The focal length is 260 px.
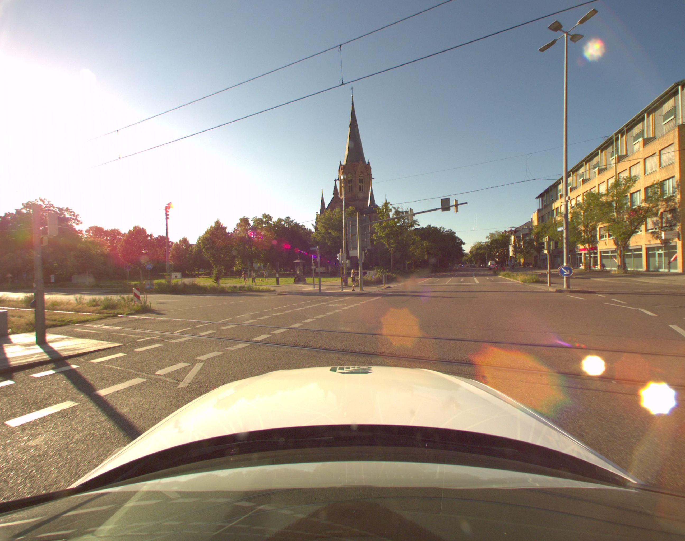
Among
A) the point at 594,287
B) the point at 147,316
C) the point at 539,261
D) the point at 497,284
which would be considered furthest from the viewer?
the point at 539,261

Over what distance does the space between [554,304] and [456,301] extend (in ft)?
11.5

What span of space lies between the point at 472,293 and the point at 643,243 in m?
35.0

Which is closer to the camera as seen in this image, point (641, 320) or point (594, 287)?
point (641, 320)

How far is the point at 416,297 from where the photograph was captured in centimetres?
1418

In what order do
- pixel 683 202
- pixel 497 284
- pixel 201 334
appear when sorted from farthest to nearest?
pixel 683 202, pixel 497 284, pixel 201 334

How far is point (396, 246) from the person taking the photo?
42.6m

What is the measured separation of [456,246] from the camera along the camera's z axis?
78258 millimetres

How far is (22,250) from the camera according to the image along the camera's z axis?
59658 mm

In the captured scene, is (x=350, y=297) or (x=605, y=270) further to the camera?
(x=605, y=270)

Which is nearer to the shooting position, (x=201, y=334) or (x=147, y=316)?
(x=201, y=334)

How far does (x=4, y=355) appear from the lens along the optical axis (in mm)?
5088

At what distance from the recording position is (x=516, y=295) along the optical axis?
13469 mm

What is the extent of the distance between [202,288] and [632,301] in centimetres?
2925

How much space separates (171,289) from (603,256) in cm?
6137

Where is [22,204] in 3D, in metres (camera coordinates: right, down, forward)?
(-72.03, -14.07, 56.82)

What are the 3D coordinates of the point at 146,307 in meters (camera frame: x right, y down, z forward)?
(-9.02, 1.73, 11.52)

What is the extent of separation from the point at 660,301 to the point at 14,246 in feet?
342

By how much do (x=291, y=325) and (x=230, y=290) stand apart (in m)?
19.5

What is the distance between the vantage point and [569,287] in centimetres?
1624

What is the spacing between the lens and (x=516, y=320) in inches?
286

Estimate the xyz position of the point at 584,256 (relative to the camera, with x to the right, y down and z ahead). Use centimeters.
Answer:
(4394, -219, 4746)

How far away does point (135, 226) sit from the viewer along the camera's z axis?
32947 millimetres
